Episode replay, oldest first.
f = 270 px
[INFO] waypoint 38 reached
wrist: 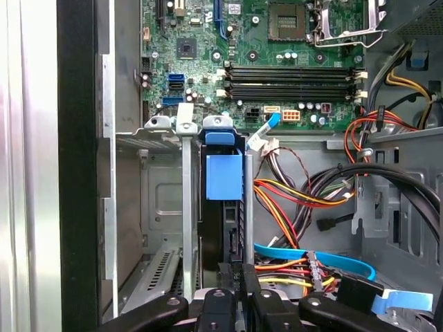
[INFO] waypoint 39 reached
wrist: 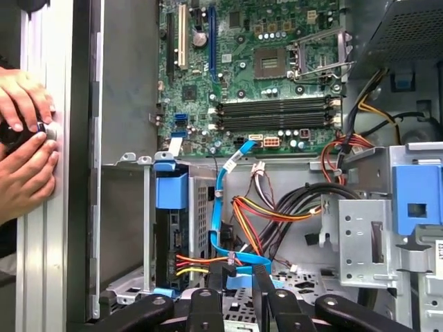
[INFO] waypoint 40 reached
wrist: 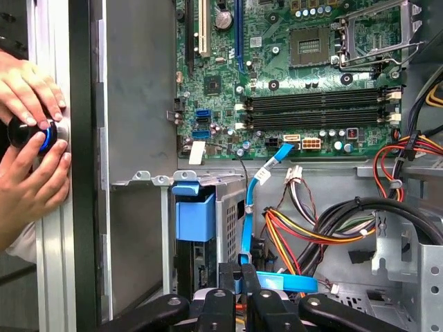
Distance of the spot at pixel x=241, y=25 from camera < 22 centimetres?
No

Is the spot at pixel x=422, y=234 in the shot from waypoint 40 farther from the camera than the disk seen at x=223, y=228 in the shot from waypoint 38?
Yes

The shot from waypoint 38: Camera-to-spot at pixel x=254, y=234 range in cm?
31.7

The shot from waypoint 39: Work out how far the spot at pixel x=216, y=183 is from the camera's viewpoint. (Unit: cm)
31.3

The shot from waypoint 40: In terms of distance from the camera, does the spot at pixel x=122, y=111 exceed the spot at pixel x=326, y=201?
No

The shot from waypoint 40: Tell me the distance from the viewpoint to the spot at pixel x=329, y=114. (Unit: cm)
28.6

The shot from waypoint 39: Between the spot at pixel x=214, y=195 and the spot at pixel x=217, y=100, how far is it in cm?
13.9

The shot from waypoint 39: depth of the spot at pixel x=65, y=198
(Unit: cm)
44.7

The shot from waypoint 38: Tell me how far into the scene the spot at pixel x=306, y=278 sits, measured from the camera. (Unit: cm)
16.1

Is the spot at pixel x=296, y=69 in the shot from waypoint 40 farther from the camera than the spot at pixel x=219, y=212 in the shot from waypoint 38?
Yes

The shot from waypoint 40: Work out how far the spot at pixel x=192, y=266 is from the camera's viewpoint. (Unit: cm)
19.3

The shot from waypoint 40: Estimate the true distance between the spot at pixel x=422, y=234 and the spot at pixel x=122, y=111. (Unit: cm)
26.3

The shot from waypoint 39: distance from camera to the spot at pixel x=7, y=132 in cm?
41.6

